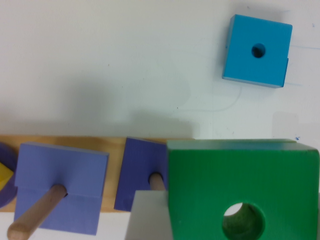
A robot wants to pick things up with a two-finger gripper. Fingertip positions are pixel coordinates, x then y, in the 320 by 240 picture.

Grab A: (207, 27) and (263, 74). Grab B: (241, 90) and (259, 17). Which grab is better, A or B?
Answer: B

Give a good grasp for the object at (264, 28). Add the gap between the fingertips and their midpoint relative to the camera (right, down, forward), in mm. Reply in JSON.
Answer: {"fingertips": [[216, 48], [290, 60]], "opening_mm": 90, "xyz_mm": [111, -78, 369]}

